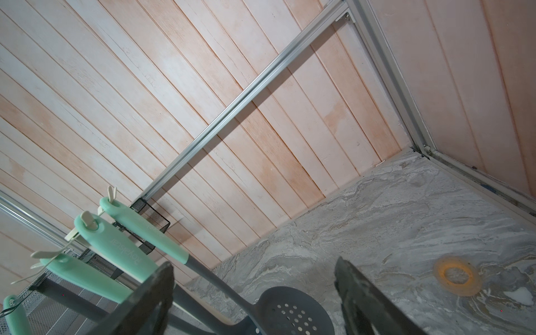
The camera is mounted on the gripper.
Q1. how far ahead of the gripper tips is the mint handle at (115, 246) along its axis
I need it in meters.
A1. 0.063 m.

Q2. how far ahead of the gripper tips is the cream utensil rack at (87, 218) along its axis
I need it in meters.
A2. 0.066 m.

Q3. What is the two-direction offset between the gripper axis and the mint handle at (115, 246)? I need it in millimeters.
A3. The sideways and vertical offset from the gripper's axis to the mint handle at (115, 246) is 135 mm to the left and 56 mm down.

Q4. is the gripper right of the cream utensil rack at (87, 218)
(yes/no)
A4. yes

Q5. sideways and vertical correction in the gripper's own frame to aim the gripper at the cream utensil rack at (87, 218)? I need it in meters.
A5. You'd move 0.152 m to the left and 0.026 m down.

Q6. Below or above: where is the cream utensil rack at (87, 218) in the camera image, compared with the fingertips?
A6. The cream utensil rack at (87, 218) appears above the fingertips in the camera image.

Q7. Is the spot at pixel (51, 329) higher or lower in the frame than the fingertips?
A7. In the frame, the spot at pixel (51, 329) appears lower than the fingertips.

